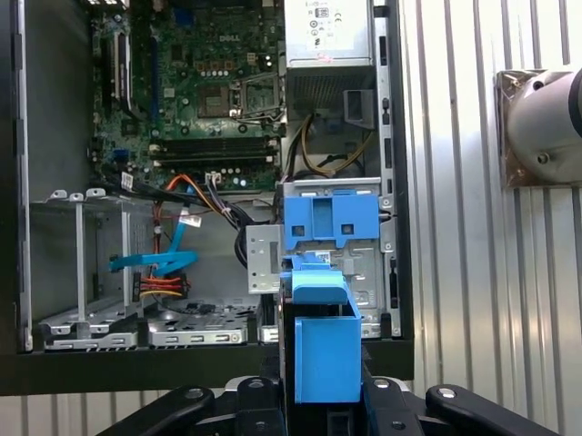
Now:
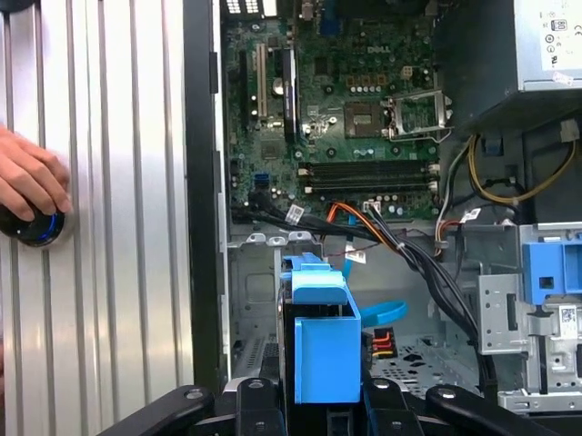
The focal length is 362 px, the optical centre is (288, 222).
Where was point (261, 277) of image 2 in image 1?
hidden
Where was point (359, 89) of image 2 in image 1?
[208, 73]
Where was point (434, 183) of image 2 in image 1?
[270, 156]
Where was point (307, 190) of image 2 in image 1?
[156, 163]
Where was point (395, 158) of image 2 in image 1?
[241, 135]
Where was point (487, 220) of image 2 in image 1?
hidden
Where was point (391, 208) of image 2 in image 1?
[235, 180]
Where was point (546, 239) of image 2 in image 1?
[303, 194]
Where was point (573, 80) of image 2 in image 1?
[333, 59]
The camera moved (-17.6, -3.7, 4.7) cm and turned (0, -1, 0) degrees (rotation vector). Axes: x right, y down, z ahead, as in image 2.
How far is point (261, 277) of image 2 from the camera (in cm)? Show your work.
Match in image 1: hidden, so can't triangulate
Estimated depth ≈ 43.5 cm
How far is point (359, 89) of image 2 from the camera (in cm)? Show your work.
Match in image 1: (208, 73)
Lens distortion: small
Corrected for the turn = (208, 73) rotated by (0, 1, 0) degrees = (215, 74)
Parallax in x = 215 − 359 = -144 px
Pixels from centre = 215 − 288 = -73 px
Depth = (focal length × move right − pixels from centre × move ahead) / parallax = (362 × (-17.6) − (-73) × 4.7) / (-144) = (-6371.2 − (-343.1)) / (-144) = -6028.1 / (-144) = 41.9 cm
